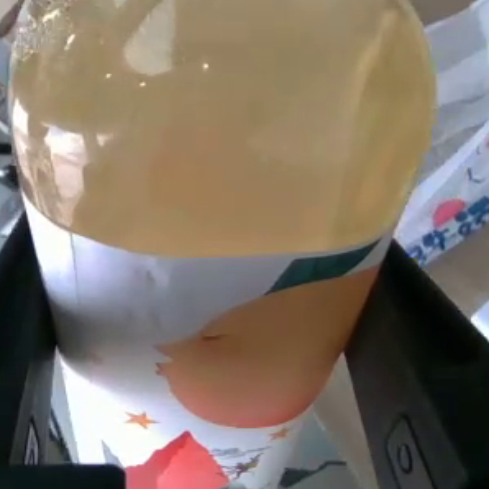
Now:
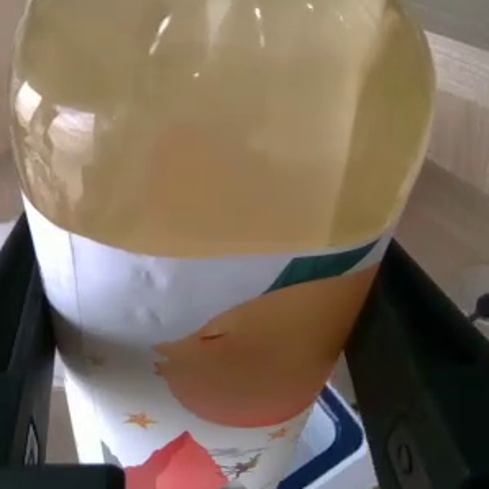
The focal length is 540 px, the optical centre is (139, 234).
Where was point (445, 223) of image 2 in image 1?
out of view
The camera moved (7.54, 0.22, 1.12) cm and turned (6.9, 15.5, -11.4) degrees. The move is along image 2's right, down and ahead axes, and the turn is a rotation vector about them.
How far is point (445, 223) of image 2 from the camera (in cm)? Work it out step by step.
In image 1: out of view, so can't triangulate
Estimated depth ≈ 47.7 cm
